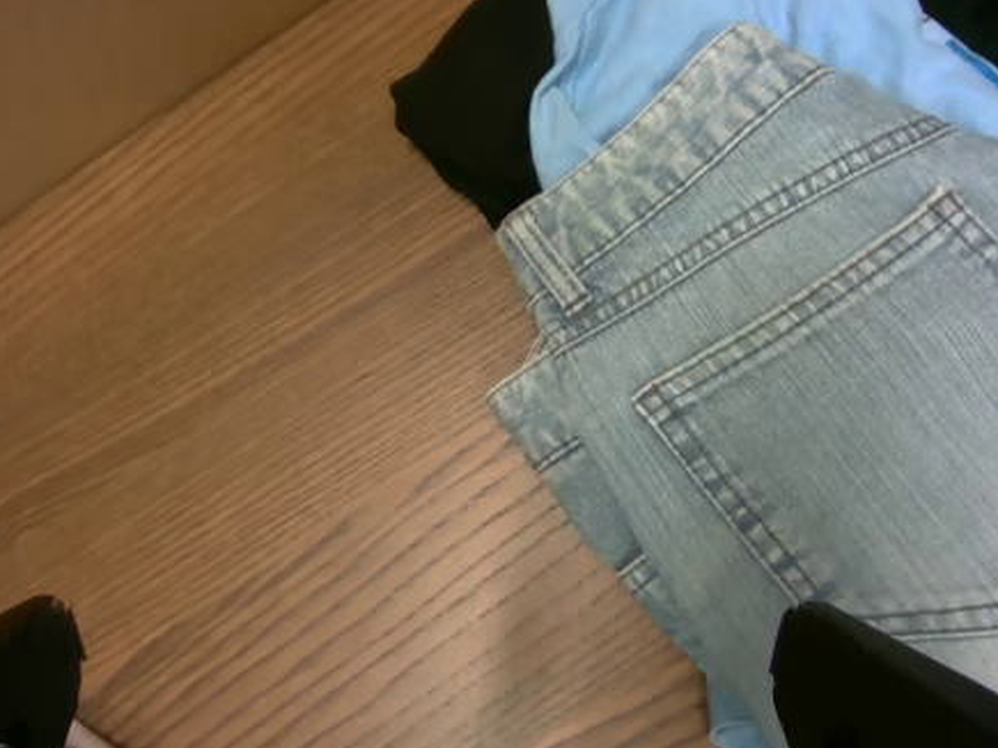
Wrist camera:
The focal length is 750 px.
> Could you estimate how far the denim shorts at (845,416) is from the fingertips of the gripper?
0.216 m.
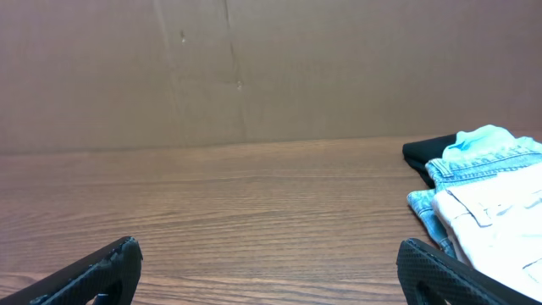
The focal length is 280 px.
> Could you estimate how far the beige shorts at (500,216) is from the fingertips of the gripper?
0.328 m.
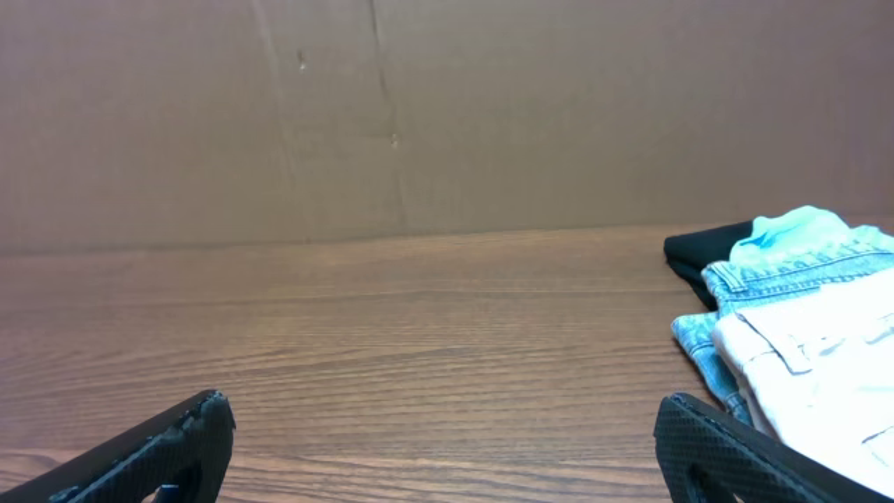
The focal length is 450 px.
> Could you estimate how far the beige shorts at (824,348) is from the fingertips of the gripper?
0.329 m.
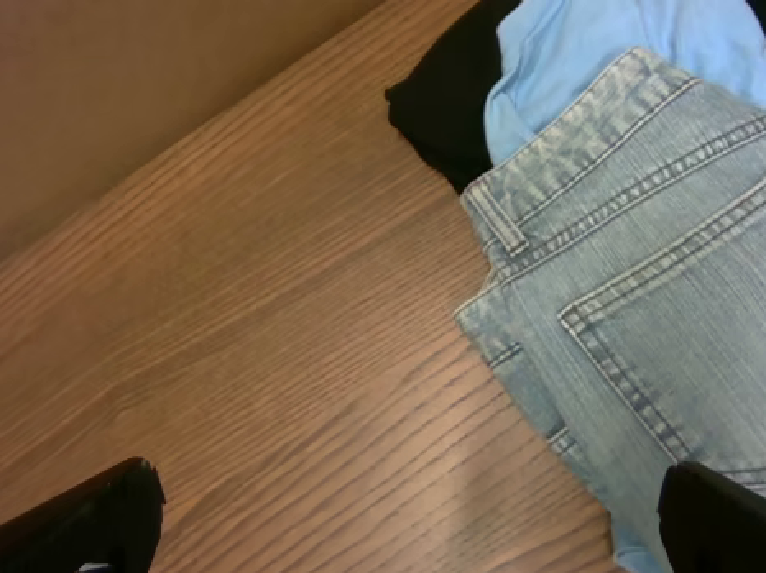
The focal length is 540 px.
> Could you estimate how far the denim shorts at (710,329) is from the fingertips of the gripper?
0.216 m.
